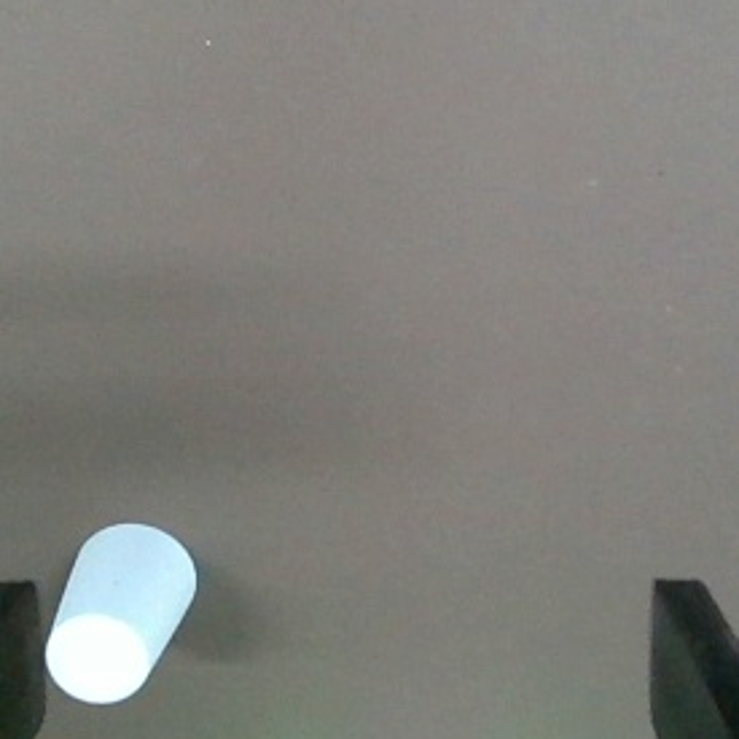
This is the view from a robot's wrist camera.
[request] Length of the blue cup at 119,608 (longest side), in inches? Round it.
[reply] 4 in
